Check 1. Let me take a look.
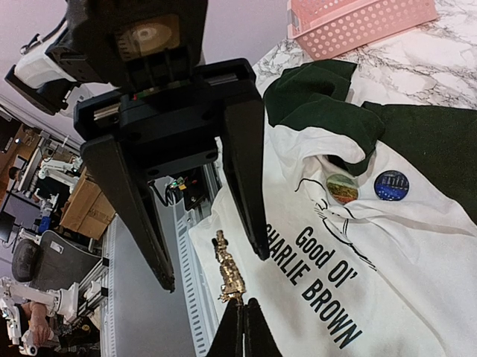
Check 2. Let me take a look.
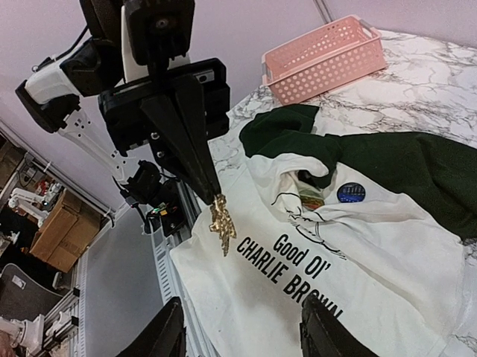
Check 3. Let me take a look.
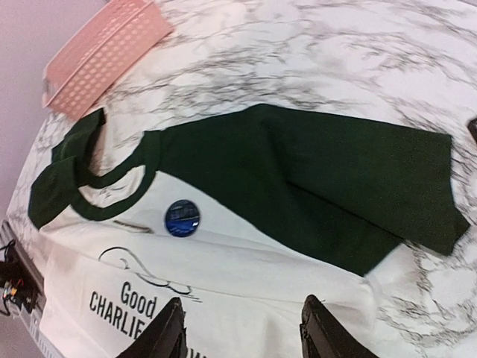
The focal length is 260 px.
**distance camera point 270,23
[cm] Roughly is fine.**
The depth is 35 centimeters.

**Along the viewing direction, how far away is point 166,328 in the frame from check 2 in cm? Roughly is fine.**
Around 7 centimeters.

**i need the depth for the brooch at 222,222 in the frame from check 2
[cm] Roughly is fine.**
That's 15 centimeters.

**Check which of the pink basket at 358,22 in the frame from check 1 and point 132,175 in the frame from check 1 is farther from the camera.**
I'd go with the pink basket at 358,22 in the frame from check 1.

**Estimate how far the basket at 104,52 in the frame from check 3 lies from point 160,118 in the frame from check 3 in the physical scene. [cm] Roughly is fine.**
Close to 19 centimeters.

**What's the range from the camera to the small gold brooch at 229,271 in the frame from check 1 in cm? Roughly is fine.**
That's 9 centimeters.

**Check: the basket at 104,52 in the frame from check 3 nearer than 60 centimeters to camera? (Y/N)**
Y

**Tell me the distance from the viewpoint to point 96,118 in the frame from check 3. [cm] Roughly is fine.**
Its depth is about 38 centimeters.

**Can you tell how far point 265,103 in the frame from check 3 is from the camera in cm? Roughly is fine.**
About 30 centimeters from the camera.

